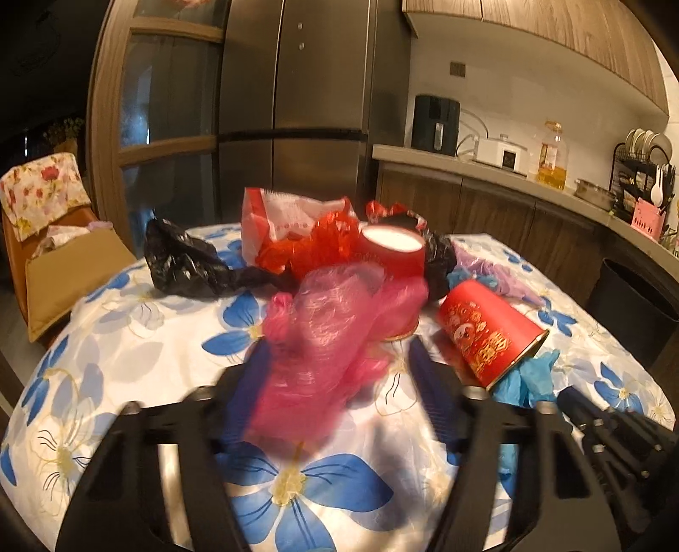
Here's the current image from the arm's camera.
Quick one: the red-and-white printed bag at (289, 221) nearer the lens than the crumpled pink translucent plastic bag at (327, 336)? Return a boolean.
False
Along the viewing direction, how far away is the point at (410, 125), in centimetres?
About 127.0 cm.
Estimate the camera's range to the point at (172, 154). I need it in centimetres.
About 88.7 cm.
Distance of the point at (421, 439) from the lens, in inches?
About 5.3 in.
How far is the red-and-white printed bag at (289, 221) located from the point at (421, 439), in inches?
About 10.0 in.
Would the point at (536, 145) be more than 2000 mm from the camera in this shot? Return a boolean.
False
